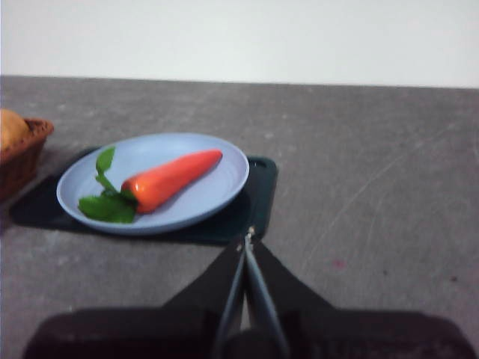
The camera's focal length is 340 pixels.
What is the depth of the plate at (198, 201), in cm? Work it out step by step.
Real span ~ 18.8 cm
Edges: (59, 202), (248, 166)
Apparent span = sqrt((248 - 59)**2 + (202 - 166)**2) = 192 px
Depth = focal length * real span / apparent span = 340 * 18.8 / 192 = 33.3 cm
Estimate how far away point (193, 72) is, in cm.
78.4
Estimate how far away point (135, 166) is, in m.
0.415
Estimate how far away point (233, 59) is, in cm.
75.1
